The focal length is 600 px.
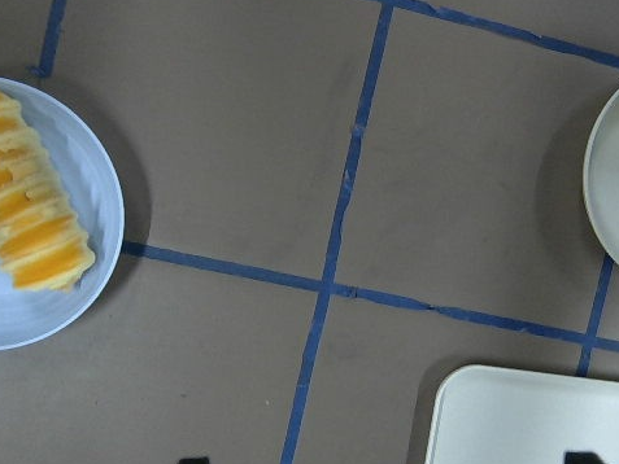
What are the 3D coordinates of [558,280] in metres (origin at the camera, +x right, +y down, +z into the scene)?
(0.213, 0.042, 0.506)

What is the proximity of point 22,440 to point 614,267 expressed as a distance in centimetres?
50.8

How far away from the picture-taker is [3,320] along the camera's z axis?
467mm

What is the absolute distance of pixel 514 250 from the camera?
1.647ft

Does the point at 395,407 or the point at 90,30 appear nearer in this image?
the point at 90,30

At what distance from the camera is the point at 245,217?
48.4 cm

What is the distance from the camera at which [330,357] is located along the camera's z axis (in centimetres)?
49.5

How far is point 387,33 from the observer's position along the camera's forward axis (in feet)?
1.593

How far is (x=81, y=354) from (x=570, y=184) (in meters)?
0.424

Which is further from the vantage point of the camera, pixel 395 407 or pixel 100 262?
pixel 395 407

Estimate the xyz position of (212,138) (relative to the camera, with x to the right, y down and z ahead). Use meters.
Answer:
(-0.076, -0.074, 0.480)

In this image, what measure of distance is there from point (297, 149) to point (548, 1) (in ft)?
0.788

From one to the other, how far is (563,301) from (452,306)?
99mm

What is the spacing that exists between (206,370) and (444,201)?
238mm

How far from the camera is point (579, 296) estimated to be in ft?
1.667

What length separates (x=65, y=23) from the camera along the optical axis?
0.468 m

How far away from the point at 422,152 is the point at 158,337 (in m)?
0.259

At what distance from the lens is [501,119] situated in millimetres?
496

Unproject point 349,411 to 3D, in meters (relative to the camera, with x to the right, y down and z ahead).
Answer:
(0.034, 0.150, 0.498)

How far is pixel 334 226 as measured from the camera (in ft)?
1.607
